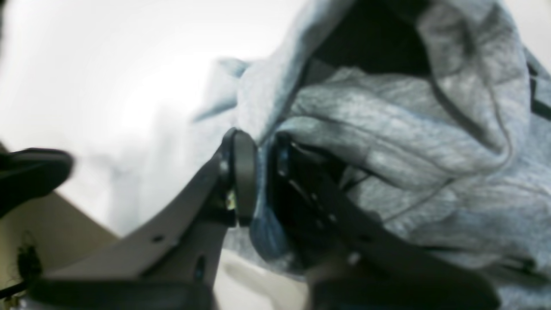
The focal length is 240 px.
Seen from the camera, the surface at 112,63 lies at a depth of 9.9 inches.
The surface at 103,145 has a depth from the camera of 10.9 inches.
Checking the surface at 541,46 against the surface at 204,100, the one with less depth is the surface at 541,46.
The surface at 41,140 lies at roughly 12.9 inches from the camera.
